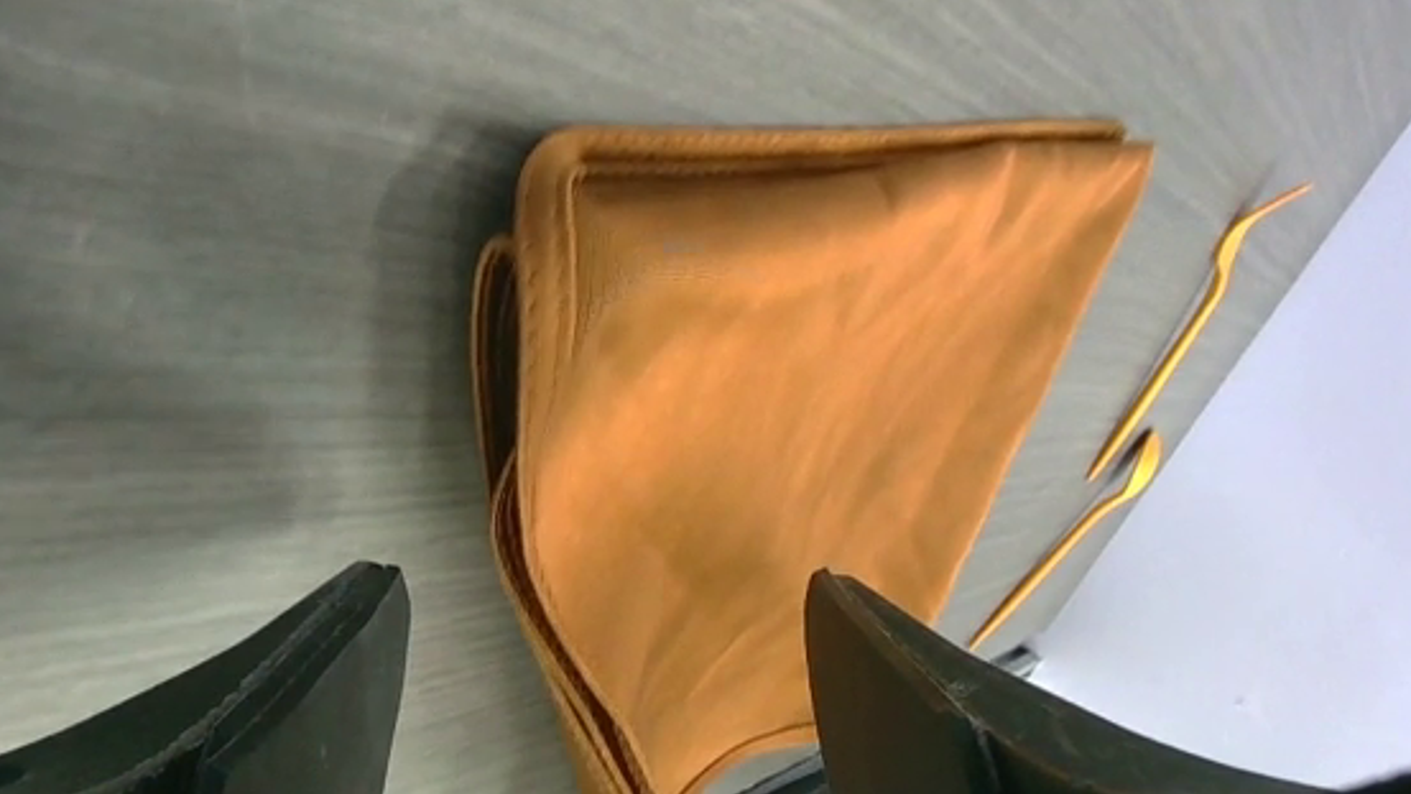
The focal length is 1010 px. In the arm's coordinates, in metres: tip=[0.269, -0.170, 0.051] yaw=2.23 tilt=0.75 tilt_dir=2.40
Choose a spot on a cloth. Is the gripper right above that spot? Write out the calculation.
Cloth: at (766, 348)
Spot straight below the gripper: (481, 481)
Offset right in the picture ~ 0.077 m
Offset up in the picture ~ -0.014 m, after correcting for the viewing angle (in raw pixels, the point is above the landing spot)
Picture right, in the arm's axes = (cos(yaw), sin(yaw)) = (cos(2.23), sin(2.23)) = (-0.612, 0.790)
Picture up, in the arm's axes = (-sin(yaw), cos(yaw)) = (-0.790, -0.612)
Move = offset right * picture right + offset up * picture up = 0.077 * (-0.612, 0.790) + (-0.014) * (-0.790, -0.612) = (-0.036, 0.069) m
Target = tip + move = (0.269, -0.170) + (-0.036, 0.069) = (0.233, -0.101) m
Length of the move = sqrt((-0.036)**2 + 0.069**2) = 0.078 m
Lined up (within 0.02 m)? 0.078 >= 0.02, so no
